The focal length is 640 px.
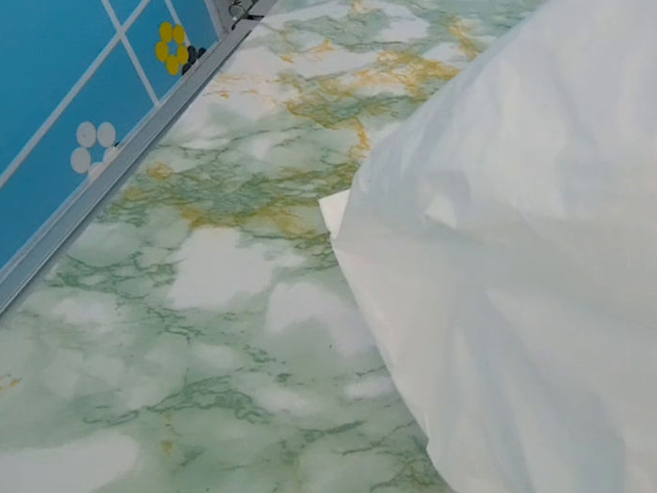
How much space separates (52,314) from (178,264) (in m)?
0.048

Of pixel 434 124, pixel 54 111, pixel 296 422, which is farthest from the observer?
pixel 54 111

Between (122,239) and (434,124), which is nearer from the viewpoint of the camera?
(434,124)

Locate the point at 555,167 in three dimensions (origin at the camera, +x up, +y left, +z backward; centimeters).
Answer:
(1.2, -3.7, -9.6)

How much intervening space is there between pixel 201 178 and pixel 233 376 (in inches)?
4.40

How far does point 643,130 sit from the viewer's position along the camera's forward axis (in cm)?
8.5

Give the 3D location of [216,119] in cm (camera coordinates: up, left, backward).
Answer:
(6.2, 5.2, -35.0)

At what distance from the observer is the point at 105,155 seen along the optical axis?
42.8cm

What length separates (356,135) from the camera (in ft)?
1.049

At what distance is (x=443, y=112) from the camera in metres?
0.120

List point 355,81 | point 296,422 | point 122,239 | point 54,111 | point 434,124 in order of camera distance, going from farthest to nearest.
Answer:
point 54,111 → point 355,81 → point 122,239 → point 296,422 → point 434,124

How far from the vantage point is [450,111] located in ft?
0.387

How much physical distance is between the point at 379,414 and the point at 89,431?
98 millimetres

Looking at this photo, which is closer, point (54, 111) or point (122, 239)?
point (122, 239)

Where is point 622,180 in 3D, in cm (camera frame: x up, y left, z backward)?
(0.9, -4.4, -8.8)

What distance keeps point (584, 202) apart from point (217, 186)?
23.9cm

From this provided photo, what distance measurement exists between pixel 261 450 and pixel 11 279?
20.3 centimetres

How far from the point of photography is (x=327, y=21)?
40.0 cm

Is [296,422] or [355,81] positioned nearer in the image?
[296,422]

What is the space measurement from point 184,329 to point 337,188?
87 mm

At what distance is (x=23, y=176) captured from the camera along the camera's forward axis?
0.382 m

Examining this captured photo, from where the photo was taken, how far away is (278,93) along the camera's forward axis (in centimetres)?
35.6

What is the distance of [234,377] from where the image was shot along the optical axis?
0.239 m
